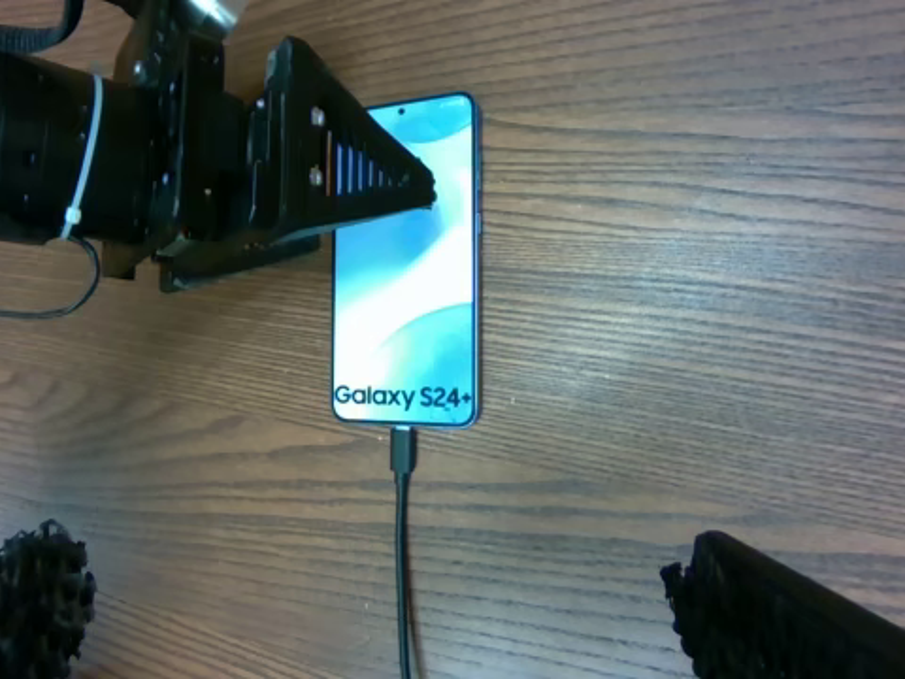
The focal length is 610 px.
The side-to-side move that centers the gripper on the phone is 0.004 m to the right.
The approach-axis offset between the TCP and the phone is 0.216 m.
